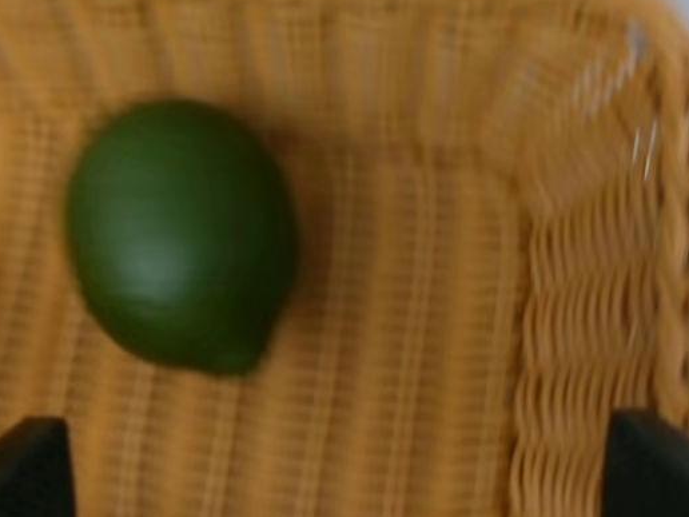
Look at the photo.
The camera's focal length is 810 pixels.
<question>Report the point-to-point distance between the surface at [54, 32] and the surface at [431, 132]. In inches, please. Leave out the unit.</question>
<answer>4.4</answer>
<question>Find the distance between the surface at [431, 132] and the camera. In inches, please. Leave out the unit.</question>
<answer>9.8</answer>
<question>So how far away from us is the surface at [431, 342] in this picture, in inches? Leave out the unit.</question>
<answer>9.7</answer>
<question>depth of the surface at [445, 458]
In inches, please. Leave out the unit.</question>
<answer>9.4</answer>
<question>I want to know how far the surface at [431, 342] is from the surface at [469, 464]. In inches, please. Leave out the unit.</question>
<answer>1.4</answer>
